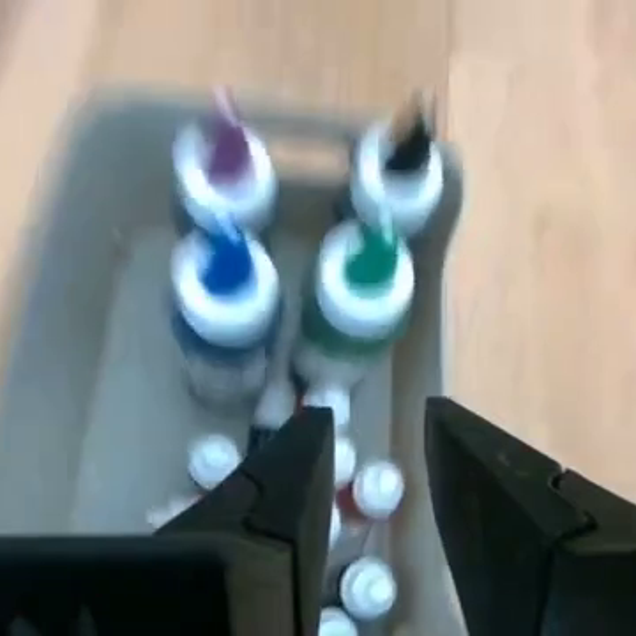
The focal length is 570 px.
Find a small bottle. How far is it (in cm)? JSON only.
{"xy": [221, 158], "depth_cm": 15.2}
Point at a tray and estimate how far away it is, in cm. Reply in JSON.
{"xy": [92, 423], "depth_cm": 22.7}
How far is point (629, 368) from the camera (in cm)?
26.9
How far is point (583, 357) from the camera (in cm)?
26.8
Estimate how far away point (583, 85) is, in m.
0.33
